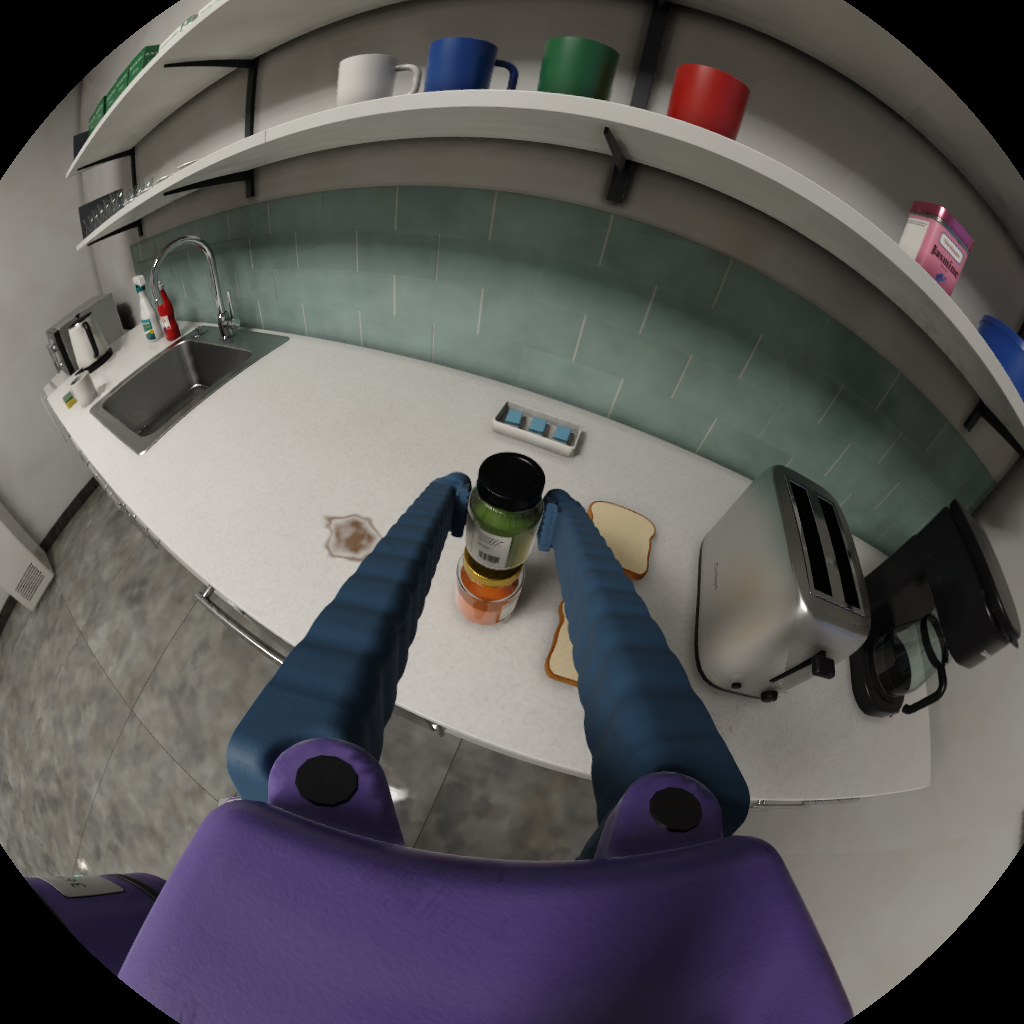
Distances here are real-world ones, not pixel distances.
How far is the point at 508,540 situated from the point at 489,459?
6.2cm

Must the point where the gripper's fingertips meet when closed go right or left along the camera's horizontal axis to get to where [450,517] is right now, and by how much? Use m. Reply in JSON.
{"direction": "left", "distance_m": 0.038}

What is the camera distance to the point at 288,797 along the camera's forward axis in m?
0.032

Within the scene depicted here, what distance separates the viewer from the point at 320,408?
61.6 cm

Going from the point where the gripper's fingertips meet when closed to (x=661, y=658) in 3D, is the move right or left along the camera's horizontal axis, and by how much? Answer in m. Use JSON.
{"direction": "right", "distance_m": 0.048}

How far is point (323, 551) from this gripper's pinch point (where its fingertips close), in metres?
0.282

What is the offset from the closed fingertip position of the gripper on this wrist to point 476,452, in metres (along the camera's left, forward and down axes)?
(0.052, 0.291, -0.096)

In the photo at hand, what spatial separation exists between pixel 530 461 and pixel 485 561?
3.60 inches

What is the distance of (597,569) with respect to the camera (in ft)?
0.517

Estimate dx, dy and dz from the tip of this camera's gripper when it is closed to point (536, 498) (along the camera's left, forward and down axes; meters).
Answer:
(-0.023, -0.044, -0.008)

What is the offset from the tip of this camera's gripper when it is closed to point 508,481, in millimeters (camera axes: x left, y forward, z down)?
(-4, -44, -20)

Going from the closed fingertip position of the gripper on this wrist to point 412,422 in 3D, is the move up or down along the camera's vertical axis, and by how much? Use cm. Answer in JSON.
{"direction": "up", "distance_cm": 15.7}

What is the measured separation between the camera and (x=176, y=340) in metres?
0.780

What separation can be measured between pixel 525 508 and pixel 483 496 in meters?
0.031

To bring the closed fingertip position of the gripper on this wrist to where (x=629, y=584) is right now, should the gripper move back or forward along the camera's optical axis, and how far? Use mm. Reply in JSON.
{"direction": "back", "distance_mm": 159}

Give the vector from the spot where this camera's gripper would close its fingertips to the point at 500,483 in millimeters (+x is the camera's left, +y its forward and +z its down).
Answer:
(2, -45, -19)

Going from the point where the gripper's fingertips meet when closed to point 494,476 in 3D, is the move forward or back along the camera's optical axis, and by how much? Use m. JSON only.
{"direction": "back", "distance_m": 0.042}

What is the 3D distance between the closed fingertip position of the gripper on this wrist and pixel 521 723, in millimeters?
231

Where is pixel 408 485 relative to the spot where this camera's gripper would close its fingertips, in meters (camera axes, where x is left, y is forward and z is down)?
(0.147, 0.226, -0.038)

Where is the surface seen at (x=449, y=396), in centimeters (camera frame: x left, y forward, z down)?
(12.2, 68.5, -22.5)
